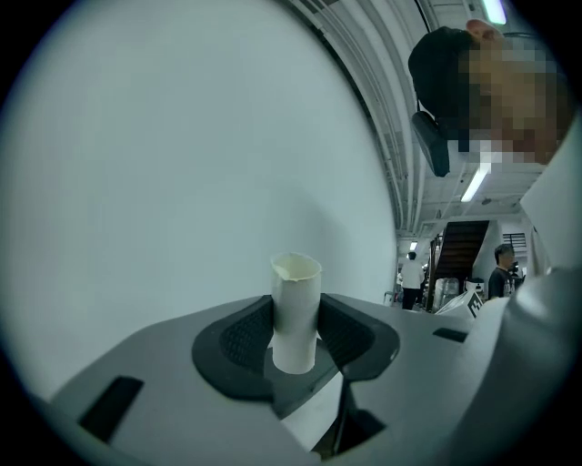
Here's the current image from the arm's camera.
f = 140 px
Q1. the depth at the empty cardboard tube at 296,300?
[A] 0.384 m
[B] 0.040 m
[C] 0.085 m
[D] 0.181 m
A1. [C] 0.085 m

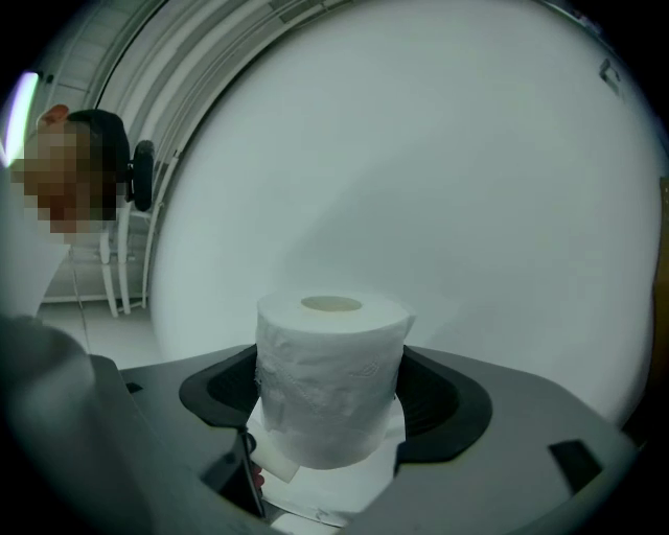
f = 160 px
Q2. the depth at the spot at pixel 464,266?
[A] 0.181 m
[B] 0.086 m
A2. [A] 0.181 m

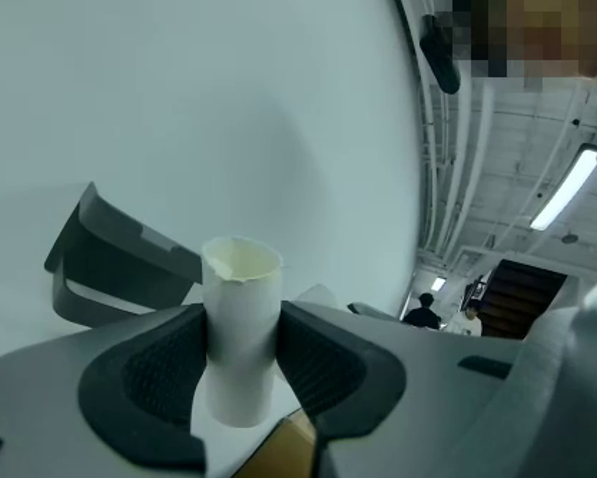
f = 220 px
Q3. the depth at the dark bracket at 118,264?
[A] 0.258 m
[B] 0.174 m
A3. [B] 0.174 m

